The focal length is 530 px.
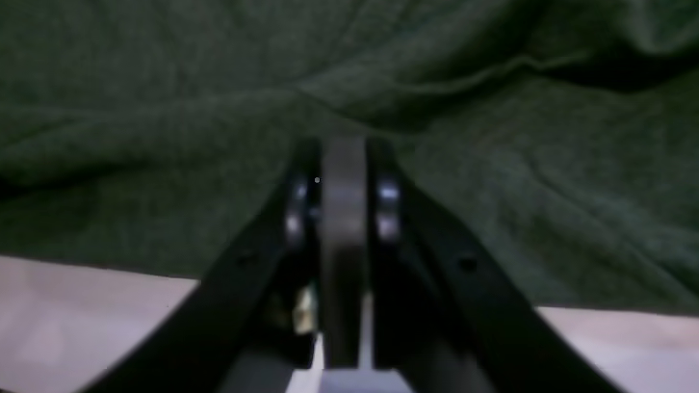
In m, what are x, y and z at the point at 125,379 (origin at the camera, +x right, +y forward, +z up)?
(-0.026, 0.060, -0.021)

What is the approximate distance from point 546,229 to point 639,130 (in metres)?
0.038

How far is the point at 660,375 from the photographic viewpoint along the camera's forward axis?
0.513 ft

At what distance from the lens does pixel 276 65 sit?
17.6 centimetres

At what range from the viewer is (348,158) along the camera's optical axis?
0.097 meters

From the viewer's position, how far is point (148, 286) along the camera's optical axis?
195mm

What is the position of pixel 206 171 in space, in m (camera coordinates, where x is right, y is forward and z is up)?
(-0.049, 0.182, 0.008)

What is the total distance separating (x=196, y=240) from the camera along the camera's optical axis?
18.5cm

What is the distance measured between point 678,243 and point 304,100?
116 mm

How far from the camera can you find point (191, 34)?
182 millimetres

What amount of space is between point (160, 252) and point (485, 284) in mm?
142

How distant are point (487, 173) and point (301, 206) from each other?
0.084 m

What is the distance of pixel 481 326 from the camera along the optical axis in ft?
0.225

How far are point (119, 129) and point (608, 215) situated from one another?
161 millimetres

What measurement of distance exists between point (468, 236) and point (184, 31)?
0.448 ft

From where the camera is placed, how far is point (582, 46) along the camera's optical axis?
14.8 centimetres

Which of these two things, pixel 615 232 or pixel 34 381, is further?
pixel 34 381

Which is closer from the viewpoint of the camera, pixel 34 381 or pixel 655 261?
pixel 655 261

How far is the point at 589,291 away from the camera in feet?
0.505

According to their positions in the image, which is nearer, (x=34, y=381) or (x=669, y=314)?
(x=669, y=314)

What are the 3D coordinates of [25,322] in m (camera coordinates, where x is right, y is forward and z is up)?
(-0.130, 0.210, -0.051)
